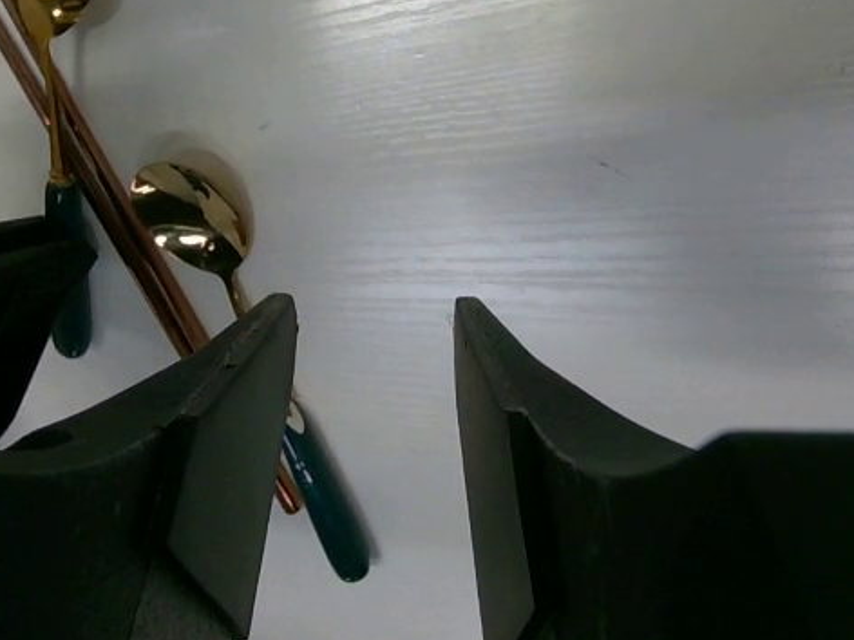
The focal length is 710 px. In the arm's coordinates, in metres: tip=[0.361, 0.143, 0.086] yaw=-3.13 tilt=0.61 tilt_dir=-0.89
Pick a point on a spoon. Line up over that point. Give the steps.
Spoon: at (196, 225)
Spot straight below the gripper: (475, 200)
Error right in the picture ≈ -0.089 m
Error up in the picture ≈ -0.017 m
Picture right, in the arm's axes = (cos(yaw), sin(yaw)) = (cos(-3.13), sin(-3.13)) = (-1.000, -0.012)
Picture up, in the arm's axes = (-sin(yaw), cos(yaw)) = (0.012, -1.000)
Move = error right × picture right + error up × picture up = -0.089 × (-1.000, -0.012) + (-0.017) × (0.012, -1.000) = (0.089, 0.018) m
Target = tip + move = (0.361, 0.143) + (0.089, 0.018) = (0.450, 0.161) m
Distance to move = √(0.089² + 0.018²) = 0.091 m
Already lined up (within 0.02 m)? 0.091 ≥ 0.02, so no
